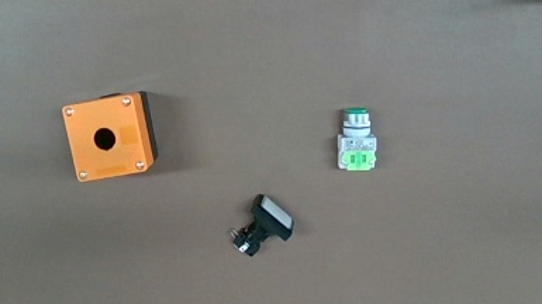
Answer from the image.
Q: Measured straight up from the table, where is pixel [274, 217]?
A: ~0.030 metres
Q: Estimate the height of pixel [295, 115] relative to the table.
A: ~0.000 metres
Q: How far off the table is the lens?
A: ~0.585 metres
